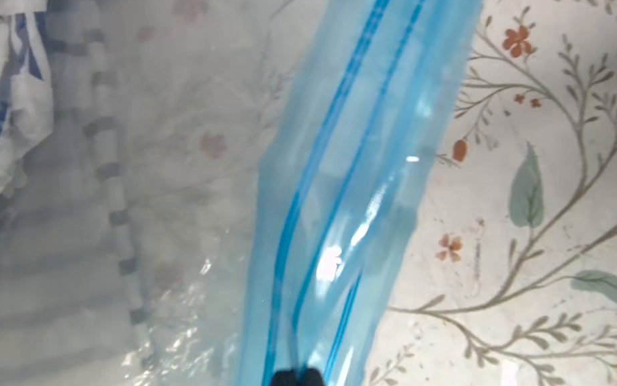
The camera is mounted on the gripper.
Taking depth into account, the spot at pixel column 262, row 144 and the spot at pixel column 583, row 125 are 13cm apart.
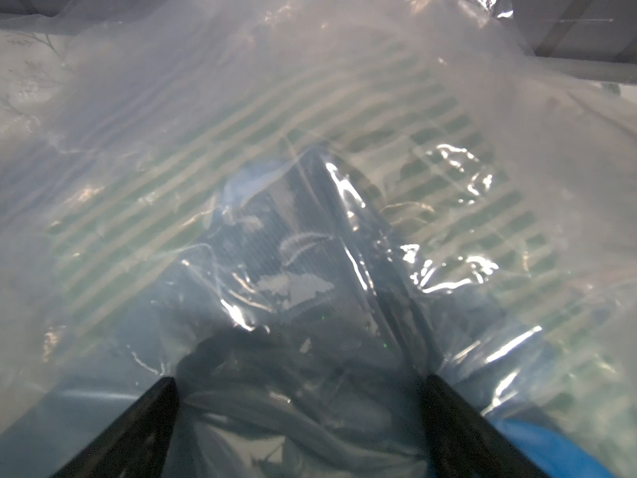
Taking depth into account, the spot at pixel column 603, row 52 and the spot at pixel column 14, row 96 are 40cm apart.
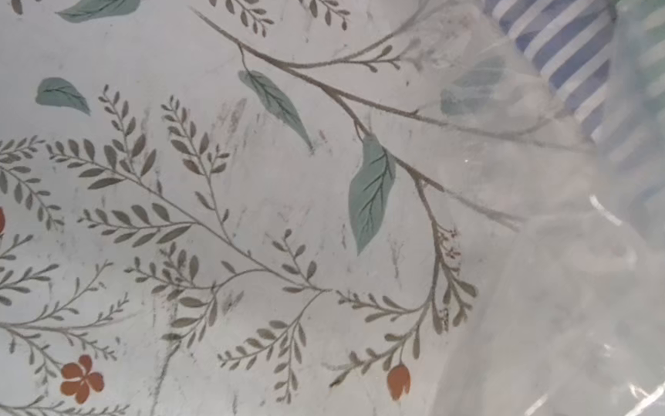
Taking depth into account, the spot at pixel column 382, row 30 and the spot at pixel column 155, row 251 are 11cm apart.
